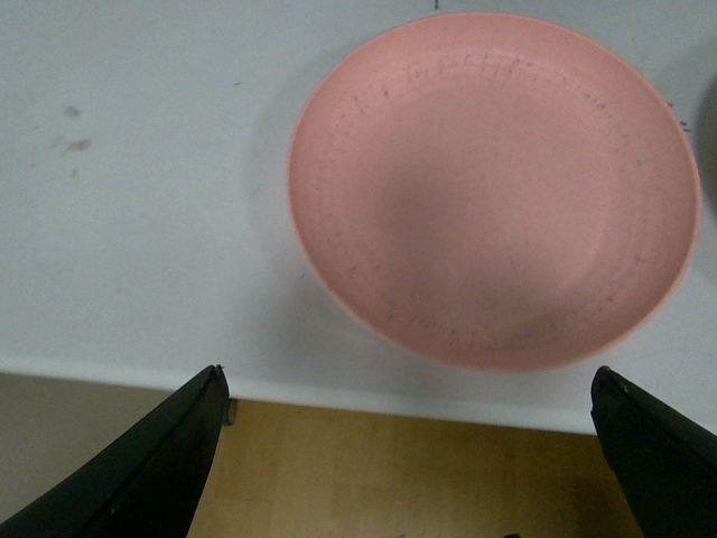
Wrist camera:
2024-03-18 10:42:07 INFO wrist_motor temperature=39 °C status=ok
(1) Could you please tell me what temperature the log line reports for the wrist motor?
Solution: The log line reports a wrist motor temperature of 39 °C.
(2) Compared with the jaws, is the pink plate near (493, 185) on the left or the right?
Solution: right
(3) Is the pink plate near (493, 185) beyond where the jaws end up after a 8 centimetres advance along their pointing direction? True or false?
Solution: true
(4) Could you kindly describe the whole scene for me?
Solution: The view looks down at a white surface with a round pink plate resting on it near its front edge. Two dark gripper fingers reach in from the lower corners, and a brown wood-look floor shows below. The white surface has a few small marks on it, and something dark is partly visible at the right edge.
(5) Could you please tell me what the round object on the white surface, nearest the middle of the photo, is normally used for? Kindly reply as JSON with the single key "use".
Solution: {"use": "holding or serving food"}
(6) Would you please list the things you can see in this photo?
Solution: There is a pink plate, a white tabletop, a wood-look floor, two dark gripper fingers and part of a dark round-edged object at the right edge.
